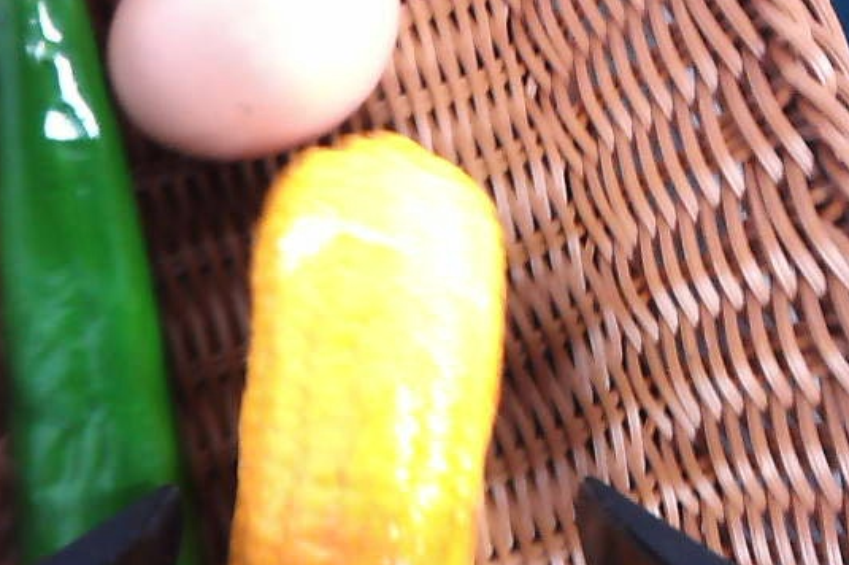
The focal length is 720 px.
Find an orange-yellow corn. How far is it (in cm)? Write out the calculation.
Position in the image: (370, 424)
Edge pixels: (240, 414), (491, 438)
Apparent size = √((491 - 240)² + (438 - 414)²) = 252 px
Actual size ≈ 4.6 cm
Distance from the camera = focal length × actual size / apparent size = 720 × 4.6 / 252 = 13.1 cm
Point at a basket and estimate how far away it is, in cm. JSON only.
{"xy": [687, 264], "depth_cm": 15.9}
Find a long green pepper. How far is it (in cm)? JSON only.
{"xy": [76, 297], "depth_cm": 13.4}
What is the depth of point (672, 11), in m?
0.154
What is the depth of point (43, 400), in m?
0.130
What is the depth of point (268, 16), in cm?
14.0
